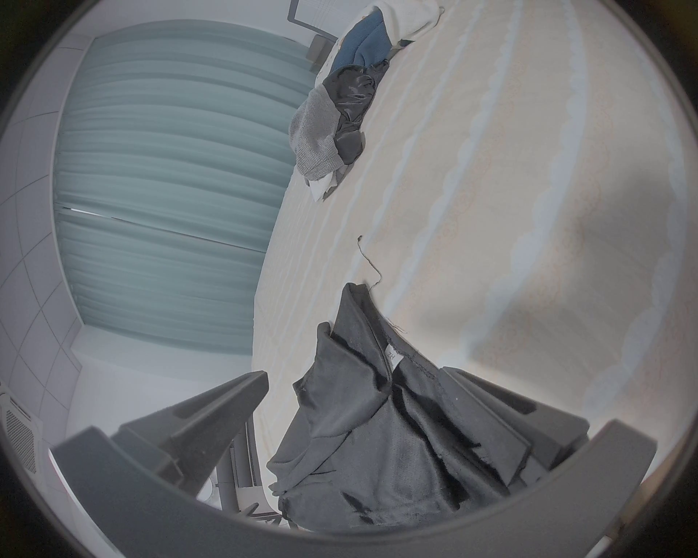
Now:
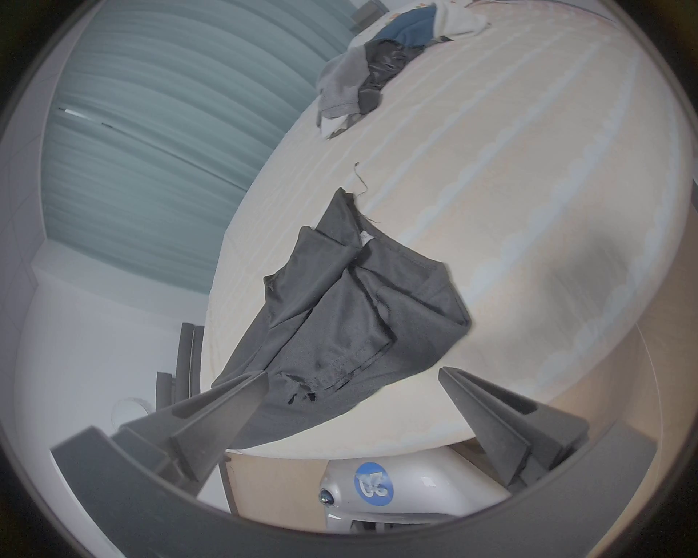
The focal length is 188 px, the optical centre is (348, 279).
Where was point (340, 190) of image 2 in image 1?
[348, 286]
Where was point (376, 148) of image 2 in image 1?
[377, 213]
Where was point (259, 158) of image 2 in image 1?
[268, 220]
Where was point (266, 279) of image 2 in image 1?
[295, 385]
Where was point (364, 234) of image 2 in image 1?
[391, 352]
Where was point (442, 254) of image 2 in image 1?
hidden
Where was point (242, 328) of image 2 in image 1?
[285, 417]
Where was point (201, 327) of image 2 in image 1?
hidden
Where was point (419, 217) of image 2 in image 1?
[462, 334]
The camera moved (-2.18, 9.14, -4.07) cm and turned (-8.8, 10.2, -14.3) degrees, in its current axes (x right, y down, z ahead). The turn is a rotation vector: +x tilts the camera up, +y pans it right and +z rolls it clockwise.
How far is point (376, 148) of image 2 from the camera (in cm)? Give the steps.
Same point in image 1: (377, 213)
Lens distortion: too large to triangulate
Depth ~ 24.5 cm
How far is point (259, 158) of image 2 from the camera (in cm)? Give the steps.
Same point in image 1: (268, 220)
Lens distortion: too large to triangulate
Depth ~ 126.5 cm
